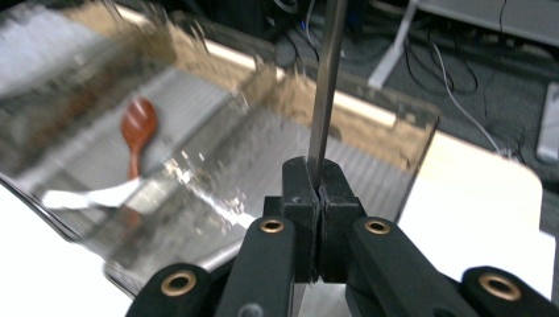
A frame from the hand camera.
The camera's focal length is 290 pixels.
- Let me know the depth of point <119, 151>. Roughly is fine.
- That's 33 cm.
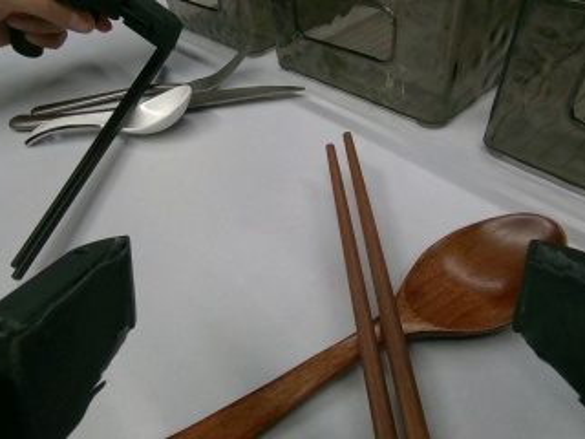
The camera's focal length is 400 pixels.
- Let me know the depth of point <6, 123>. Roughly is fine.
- That's 32 cm.
